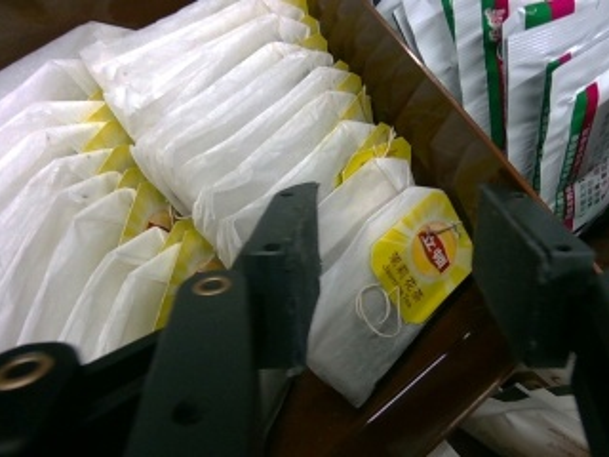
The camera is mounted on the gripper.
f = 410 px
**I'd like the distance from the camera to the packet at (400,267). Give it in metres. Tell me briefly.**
Roughly 0.110 metres from the viewpoint.

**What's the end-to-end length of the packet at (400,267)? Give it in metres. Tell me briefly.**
It's 0.059 metres long.

